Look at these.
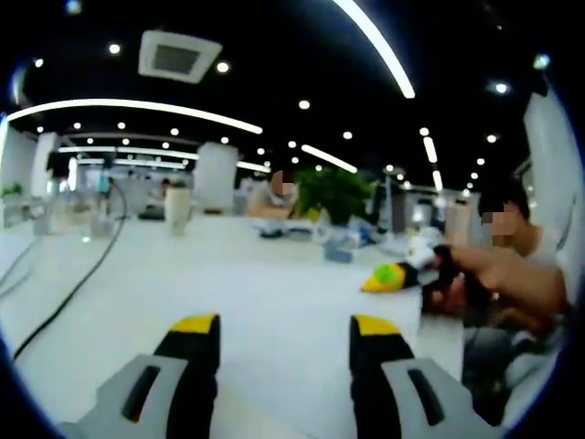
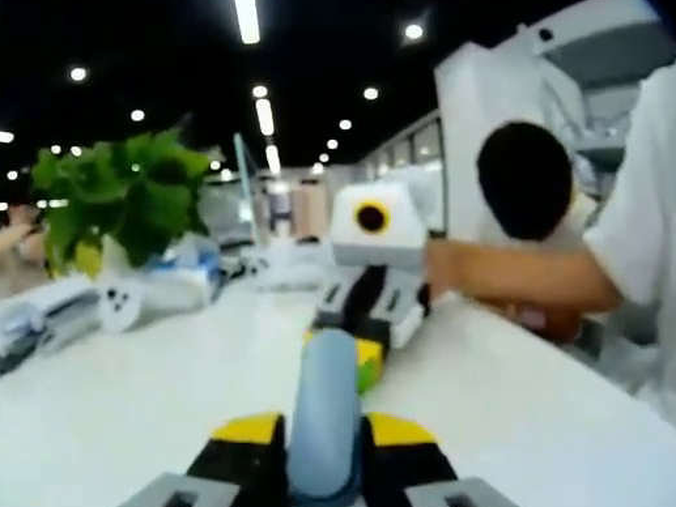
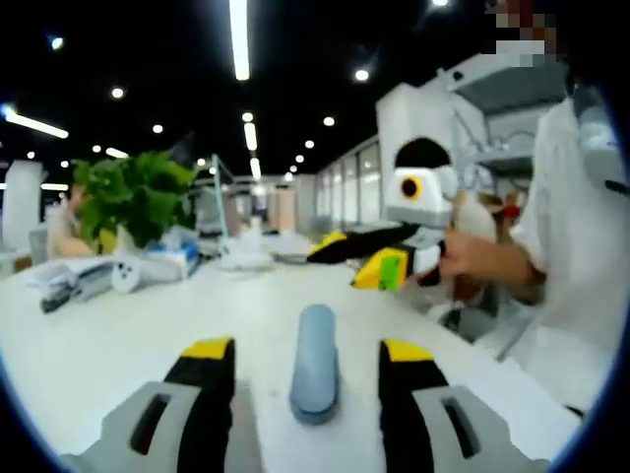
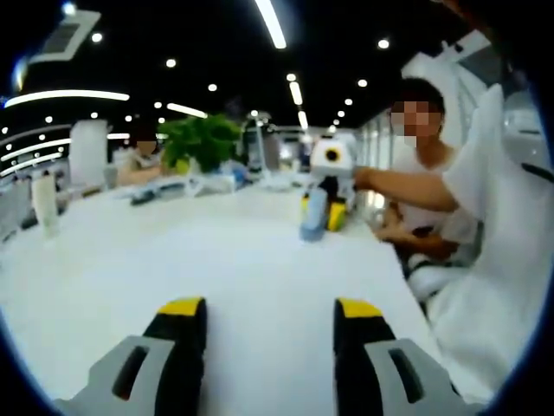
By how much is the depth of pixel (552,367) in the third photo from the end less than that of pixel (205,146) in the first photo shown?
182.9 inches
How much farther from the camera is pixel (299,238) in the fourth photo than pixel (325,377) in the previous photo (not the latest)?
6.1 inches
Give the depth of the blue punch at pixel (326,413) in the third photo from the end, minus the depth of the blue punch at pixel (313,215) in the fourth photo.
-5.7 inches
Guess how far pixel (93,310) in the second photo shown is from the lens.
around 11.7 inches
